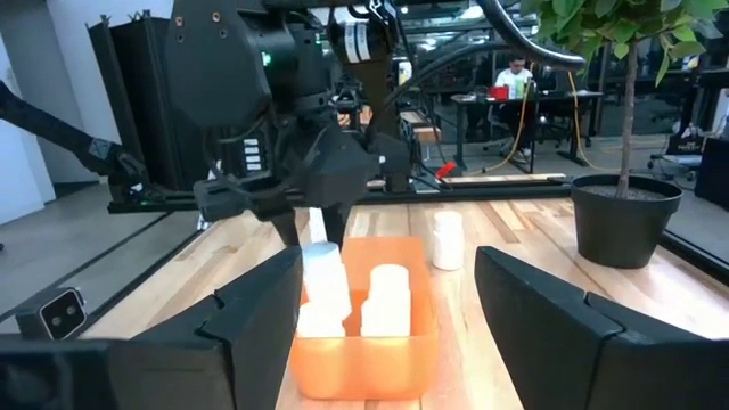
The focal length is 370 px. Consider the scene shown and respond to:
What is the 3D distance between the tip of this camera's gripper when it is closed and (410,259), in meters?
0.34

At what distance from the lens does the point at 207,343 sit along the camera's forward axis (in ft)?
0.18

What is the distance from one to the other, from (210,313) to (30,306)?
431mm

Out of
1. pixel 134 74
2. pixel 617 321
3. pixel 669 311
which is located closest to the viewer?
pixel 617 321

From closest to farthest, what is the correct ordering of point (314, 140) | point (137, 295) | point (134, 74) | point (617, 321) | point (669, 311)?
point (617, 321) < point (314, 140) < point (669, 311) < point (137, 295) < point (134, 74)

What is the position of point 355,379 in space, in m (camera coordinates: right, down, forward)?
(-0.005, 0.138, 0.292)

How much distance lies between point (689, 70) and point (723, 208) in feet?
4.85

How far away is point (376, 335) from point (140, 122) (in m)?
4.06

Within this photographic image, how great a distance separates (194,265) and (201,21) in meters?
0.44

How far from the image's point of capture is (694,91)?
3417mm

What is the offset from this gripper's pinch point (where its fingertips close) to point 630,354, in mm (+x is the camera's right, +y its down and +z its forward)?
(31, 4, -53)

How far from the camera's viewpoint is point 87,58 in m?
3.92

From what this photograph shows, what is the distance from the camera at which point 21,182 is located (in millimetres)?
3568

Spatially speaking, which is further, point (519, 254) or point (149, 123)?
point (149, 123)

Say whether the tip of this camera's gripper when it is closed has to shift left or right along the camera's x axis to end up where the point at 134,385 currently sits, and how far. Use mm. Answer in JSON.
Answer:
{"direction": "left", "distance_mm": 32}

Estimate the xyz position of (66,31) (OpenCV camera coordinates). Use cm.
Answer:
(-312.1, -184.3, 387.2)

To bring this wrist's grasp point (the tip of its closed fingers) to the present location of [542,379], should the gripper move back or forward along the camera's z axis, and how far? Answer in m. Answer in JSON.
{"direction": "back", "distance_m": 0.032}

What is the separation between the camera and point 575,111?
352.1cm

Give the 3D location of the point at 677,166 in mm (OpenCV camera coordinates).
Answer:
(2926, -361, 3398)

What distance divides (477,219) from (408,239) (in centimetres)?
27.1

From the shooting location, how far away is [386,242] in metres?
0.44

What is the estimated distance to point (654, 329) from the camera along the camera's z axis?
0.203ft

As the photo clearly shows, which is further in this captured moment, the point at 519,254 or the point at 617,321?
the point at 519,254

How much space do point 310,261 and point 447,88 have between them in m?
3.74

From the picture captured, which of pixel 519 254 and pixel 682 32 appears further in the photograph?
pixel 519 254

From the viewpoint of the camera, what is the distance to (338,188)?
0.27 metres

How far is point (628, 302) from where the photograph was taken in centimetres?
40.3
